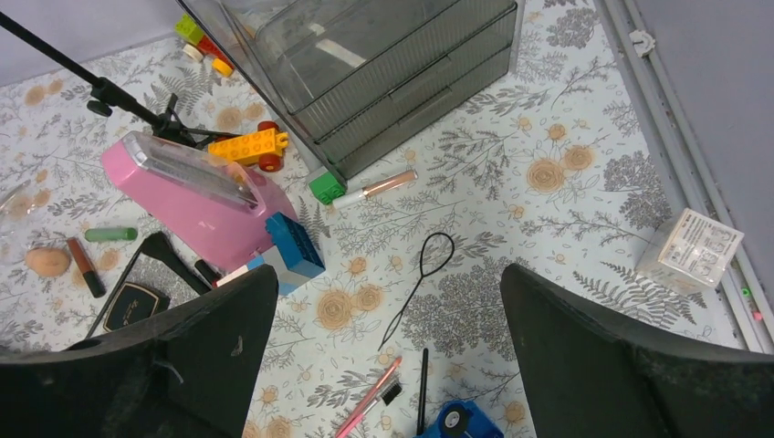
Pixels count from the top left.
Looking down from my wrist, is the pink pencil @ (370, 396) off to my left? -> yes
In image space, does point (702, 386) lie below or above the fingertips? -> Below.
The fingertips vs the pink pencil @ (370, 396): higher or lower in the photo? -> Higher.
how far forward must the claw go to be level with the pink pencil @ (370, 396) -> Approximately 1.7 inches.
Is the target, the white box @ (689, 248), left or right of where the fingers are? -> Right!
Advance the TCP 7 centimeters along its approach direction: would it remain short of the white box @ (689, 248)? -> yes
